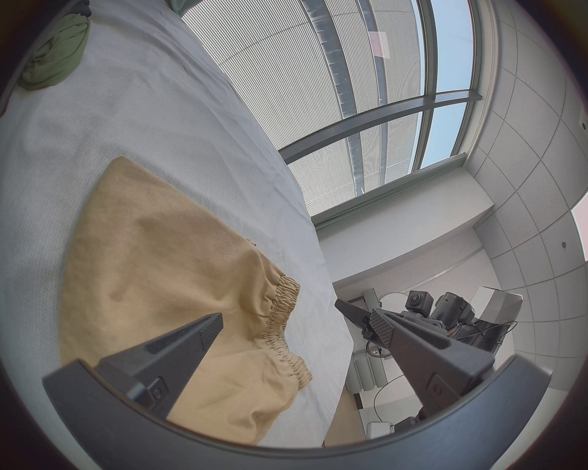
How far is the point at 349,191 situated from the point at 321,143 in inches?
33.12

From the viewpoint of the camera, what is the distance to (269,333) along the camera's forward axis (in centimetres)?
18.0

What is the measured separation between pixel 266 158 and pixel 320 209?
4.666 feet

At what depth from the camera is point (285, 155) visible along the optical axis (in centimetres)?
129.3

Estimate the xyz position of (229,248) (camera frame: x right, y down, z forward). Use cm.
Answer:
(-7.2, 1.5, 17.0)

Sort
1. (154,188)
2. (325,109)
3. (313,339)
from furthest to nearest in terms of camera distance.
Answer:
1. (325,109)
2. (313,339)
3. (154,188)

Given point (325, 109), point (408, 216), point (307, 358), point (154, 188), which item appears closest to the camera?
point (154, 188)

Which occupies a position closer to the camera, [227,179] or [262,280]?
[262,280]

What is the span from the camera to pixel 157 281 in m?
0.092

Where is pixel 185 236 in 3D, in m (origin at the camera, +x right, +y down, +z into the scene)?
(-0.096, 0.000, 0.123)

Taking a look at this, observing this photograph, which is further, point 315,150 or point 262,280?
point 315,150

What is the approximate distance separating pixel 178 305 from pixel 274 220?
14.05 inches

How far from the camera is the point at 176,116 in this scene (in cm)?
18.6

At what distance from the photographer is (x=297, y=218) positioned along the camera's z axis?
78.0 centimetres

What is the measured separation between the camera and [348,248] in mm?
1926

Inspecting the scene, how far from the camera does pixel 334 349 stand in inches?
18.46

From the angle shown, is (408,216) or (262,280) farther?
(408,216)

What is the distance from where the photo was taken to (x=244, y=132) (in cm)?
51.5

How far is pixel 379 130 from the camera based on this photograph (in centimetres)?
123.4

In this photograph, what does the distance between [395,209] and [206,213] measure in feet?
7.253

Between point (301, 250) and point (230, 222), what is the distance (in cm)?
36.9

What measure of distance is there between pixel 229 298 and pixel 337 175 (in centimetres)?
171.9

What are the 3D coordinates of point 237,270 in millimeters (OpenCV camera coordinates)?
(-65, 41, 174)
